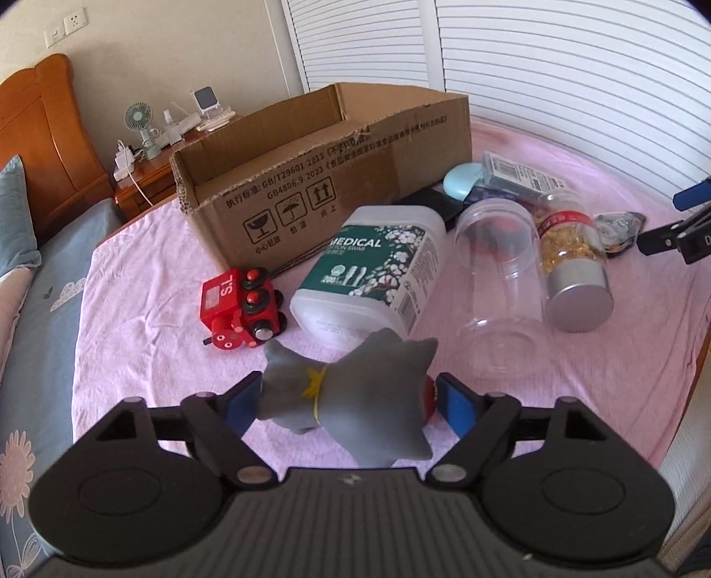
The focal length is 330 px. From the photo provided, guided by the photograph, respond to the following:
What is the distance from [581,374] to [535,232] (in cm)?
8.4

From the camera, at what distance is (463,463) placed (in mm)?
62

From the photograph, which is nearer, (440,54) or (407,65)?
(440,54)

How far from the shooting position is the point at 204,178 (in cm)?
38.1

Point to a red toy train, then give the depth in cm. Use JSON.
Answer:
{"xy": [242, 307], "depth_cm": 19.0}

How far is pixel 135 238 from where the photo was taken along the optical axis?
346mm

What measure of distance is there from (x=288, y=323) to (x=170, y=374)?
9.0 centimetres

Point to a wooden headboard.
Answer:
(40,134)

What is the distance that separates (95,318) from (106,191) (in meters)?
0.839

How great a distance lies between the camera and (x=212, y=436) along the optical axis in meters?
0.072

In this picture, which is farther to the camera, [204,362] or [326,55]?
[326,55]

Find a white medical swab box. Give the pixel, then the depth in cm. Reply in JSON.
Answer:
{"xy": [371, 274], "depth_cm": 16.4}

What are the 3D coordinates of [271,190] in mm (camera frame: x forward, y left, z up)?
(200, 51, 69)

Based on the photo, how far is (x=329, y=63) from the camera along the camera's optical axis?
0.940 metres

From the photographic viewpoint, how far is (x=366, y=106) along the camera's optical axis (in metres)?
0.384

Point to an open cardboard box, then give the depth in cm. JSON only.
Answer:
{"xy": [320, 174], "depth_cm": 21.3}

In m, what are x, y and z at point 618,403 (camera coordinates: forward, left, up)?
(0.125, -0.140, -0.055)

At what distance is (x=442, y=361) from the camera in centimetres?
16.9

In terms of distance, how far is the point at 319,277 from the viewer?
172 mm

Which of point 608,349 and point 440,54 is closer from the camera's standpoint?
point 608,349

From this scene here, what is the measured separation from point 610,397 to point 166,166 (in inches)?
38.68

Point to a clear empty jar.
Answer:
(500,285)

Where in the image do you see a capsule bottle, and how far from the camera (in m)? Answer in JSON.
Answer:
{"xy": [571, 262], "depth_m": 0.146}
